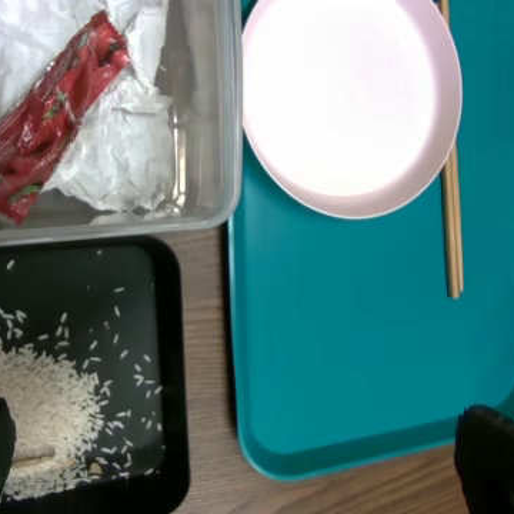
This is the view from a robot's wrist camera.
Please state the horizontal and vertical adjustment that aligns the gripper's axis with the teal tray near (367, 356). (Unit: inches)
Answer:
right by 4.3 in and down by 6.7 in
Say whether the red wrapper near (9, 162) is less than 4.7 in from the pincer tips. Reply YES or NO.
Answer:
NO
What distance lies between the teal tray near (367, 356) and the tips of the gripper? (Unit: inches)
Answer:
~12.4 in
